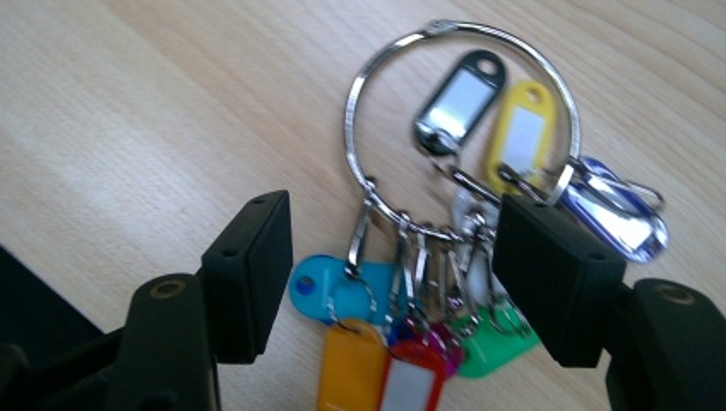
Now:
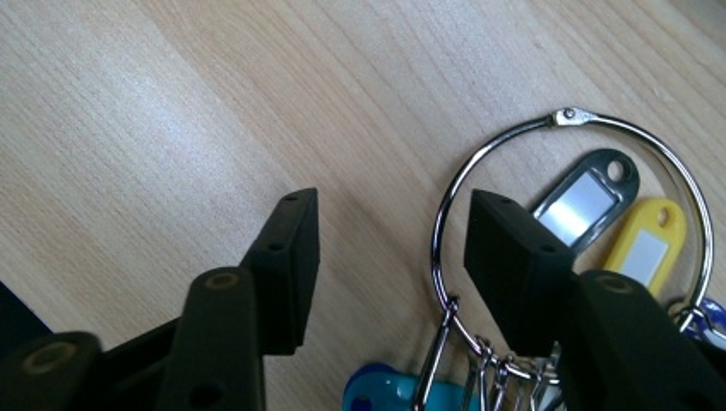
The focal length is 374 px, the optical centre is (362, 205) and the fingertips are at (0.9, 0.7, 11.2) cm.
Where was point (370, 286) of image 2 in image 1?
[303, 188]
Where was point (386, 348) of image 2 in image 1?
[324, 241]
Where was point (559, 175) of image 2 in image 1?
[443, 76]
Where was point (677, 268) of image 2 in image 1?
[555, 136]
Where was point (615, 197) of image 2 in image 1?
[492, 87]
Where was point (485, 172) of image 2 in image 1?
[384, 84]
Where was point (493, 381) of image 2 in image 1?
[414, 245]
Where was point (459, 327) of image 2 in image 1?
[380, 204]
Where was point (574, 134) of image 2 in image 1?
[448, 42]
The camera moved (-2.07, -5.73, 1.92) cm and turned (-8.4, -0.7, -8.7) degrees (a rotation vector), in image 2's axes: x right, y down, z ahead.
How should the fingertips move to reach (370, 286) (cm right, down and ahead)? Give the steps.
In image 1: (303, 188)
Lens distortion: small
With the camera's turn undone = (303, 188) rotated by (8.4, 0.7, 8.7) degrees = (314, 124)
Shift in y = 124 − 286 = -162 px
Pixels from centre = 124 − 205 = -81 px
Depth = (focal length × move down − pixels from centre × move ahead) ÷ shift = (374 × (-5.73) − (-81) × 1.92) ÷ (-162) = (-2143.02 − (-155.52)) ÷ (-162) = -1987.5 ÷ (-162) = 12.3 cm
Right of the camera = (x − centre x) × depth ÷ focal length = (370 − 362) × 12.3 ÷ 374 = 0.3 cm
Down from the camera = (y − centre y) × depth ÷ focal length = (286 − 205) × 12.3 ÷ 374 = 2.7 cm
From the fingertips = (right, down, depth) − fingertips = (0.3, 2.7, 12.3) − (0.9, 0.7, 11.2) = (-0.6, 2.0, 1.1) cm
Would the fingertips close on that exact spot? no
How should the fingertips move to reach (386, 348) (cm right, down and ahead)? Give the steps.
In image 1: (324, 241)
Lens distortion: small
With the camera's turn undone = (324, 241) rotated by (8.4, 0.7, 8.7) degrees = (328, 180)
Shift in y = 180 − 348 = -168 px
Pixels from centre = 180 − 205 = -25 px
Depth = (focal length × move down − pixels from centre × move ahead) ÷ shift = (374 × (-5.73) − (-25) × 1.92) ÷ (-168) = (-2143.02 − (-48)) ÷ (-168) = -2095.02 ÷ (-168) = 12.5 cm
Right of the camera = (x − centre x) × depth ÷ focal length = (386 − 362) × 12.5 ÷ 374 = 0.8 cm
Down from the camera = (y − centre y) × depth ÷ focal length = (348 − 205) × 12.5 ÷ 374 = 4.8 cm
From the fingertips = (right, down, depth) − fingertips = (0.8, 4.8, 12.5) − (0.9, 0.7, 11.2) = (-0.1, 4.1, 1.3) cm
Would the fingertips close on that exact spot? no
